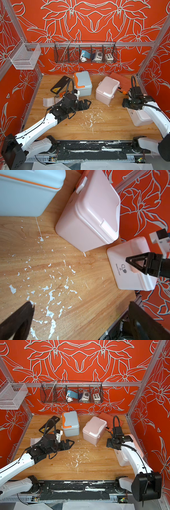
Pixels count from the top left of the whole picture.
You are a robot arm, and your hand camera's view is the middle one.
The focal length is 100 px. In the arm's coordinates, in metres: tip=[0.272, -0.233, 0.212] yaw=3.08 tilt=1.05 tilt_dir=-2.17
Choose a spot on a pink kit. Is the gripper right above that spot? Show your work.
Pink kit: pixel (84, 218)
Spot straight below the gripper: (28, 298)
Error right in the picture ≈ 0.062 m
Error up in the picture ≈ 0.170 m
Picture right, in the arm's axes = (cos(yaw), sin(yaw)) = (cos(3.08), sin(3.08)) = (-0.998, 0.062)
Picture up, in the arm's axes = (-sin(yaw), cos(yaw)) = (-0.062, -0.998)
Move = error right × picture right + error up × picture up = 0.062 × (-0.998, 0.062) + 0.170 × (-0.062, -0.998) = (-0.072, -0.166) m
Target = tip + move = (0.272, -0.233) + (-0.072, -0.166) = (0.200, -0.399) m
Length of the move = √((-0.072)² + (-0.166)²) = 0.181 m
Lined up (within 0.02 m)? 0.181 ≥ 0.02, so no
